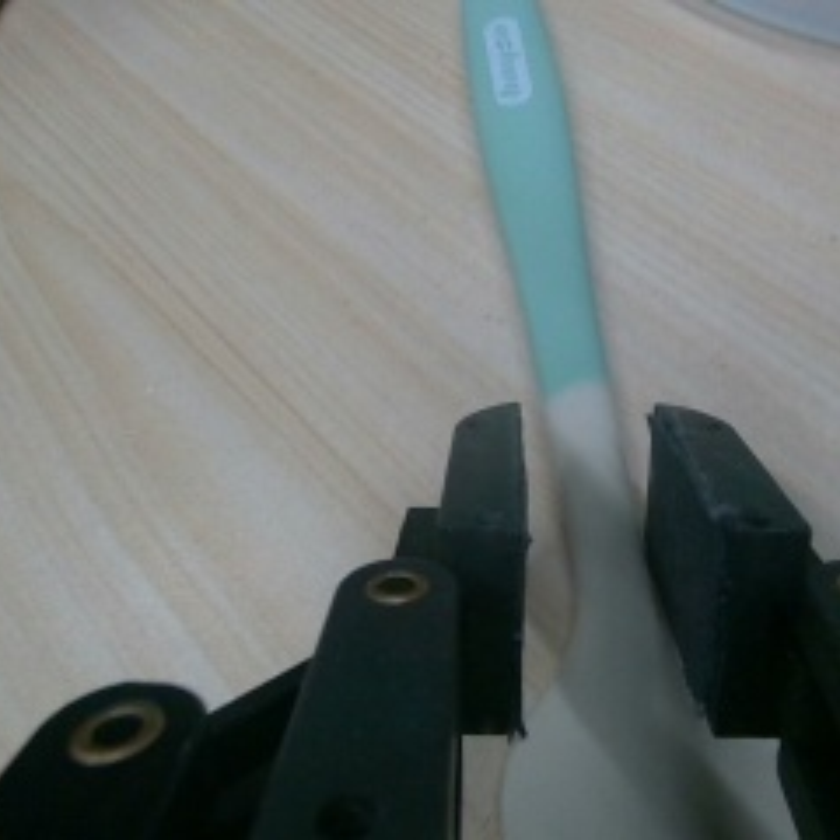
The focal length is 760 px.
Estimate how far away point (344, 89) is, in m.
0.16
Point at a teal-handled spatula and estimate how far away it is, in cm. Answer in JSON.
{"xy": [621, 771], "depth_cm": 8.6}
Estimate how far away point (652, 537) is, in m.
0.09
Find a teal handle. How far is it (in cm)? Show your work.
Pixel: (519, 106)
Endpoints: (495, 200), (574, 186)
Apparent size = sqrt((574 - 495)^2 + (200 - 186)^2) = 80 px
Real size ≈ 1.5 cm
Depth = focal length * real size / apparent size = 760 * 1.5 / 80 = 14.2 cm
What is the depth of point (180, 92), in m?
0.17
